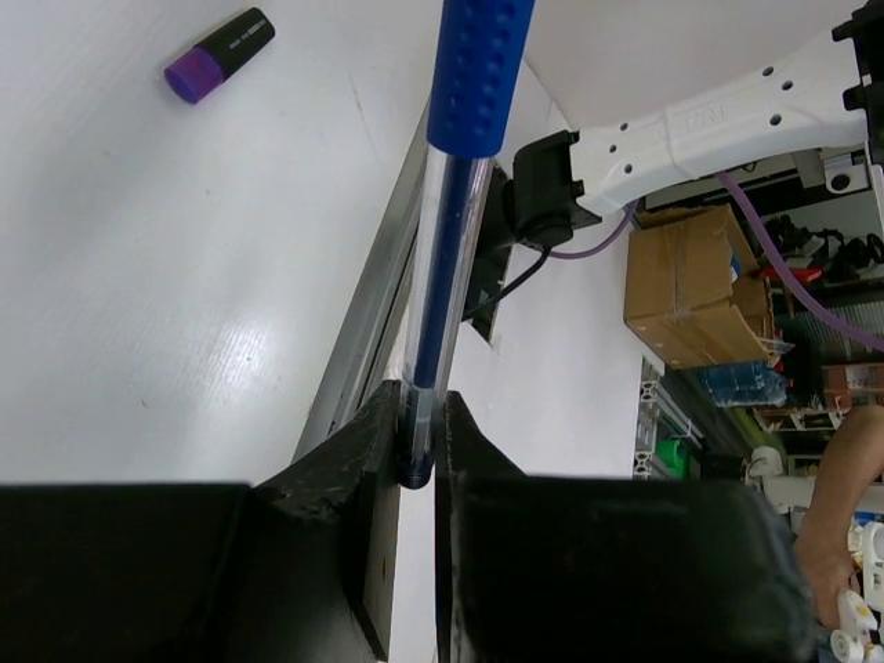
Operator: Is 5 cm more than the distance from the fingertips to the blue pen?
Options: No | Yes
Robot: No
